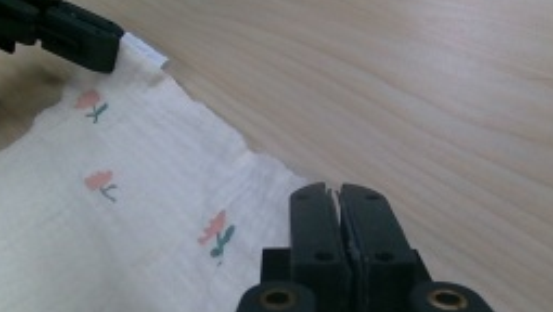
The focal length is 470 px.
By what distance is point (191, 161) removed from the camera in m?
0.229

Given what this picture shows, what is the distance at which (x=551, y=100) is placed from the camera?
0.191 m

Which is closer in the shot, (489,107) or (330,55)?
(489,107)

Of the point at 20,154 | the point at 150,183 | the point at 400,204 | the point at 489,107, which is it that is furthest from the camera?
the point at 20,154

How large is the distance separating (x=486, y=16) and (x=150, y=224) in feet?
0.637

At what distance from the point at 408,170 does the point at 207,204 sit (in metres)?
0.087

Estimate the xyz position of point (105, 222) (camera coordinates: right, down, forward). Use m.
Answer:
(-0.079, 0.031, 0.218)

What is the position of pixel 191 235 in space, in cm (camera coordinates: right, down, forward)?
(-3.5, 3.3, 19.6)

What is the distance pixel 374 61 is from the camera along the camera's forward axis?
9.60 inches

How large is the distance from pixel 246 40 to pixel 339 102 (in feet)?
0.308

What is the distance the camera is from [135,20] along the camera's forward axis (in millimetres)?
364

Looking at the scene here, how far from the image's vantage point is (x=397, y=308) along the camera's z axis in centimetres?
7.6

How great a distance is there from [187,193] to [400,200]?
9.5 cm

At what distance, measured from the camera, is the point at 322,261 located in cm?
7.8

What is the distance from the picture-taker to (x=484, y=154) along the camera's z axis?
18.3 cm

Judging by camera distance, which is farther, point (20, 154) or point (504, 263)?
point (20, 154)

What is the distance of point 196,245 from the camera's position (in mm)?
191
